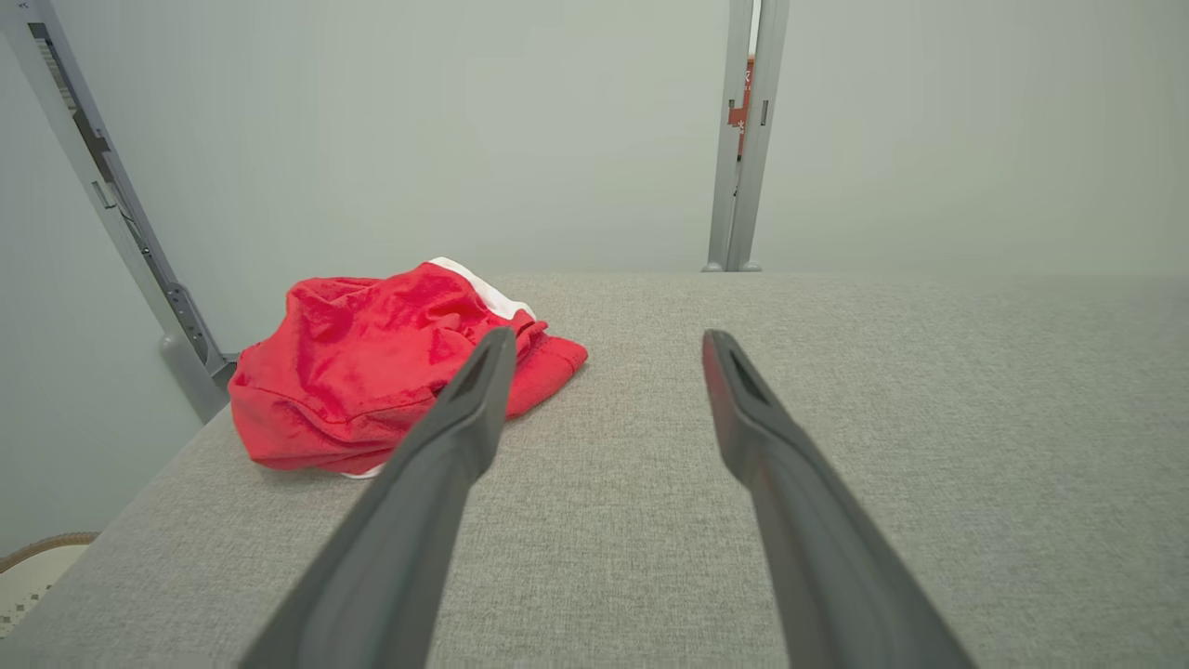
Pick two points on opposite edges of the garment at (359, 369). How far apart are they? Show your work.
Physical size: about 19.9 cm
Edge pixels: (234, 421), (519, 303)
Apparent size = sqrt((519 - 234)^2 + (421 - 303)^2) = 308 px
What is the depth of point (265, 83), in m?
0.641
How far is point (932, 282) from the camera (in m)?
0.425
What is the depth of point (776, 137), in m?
0.683
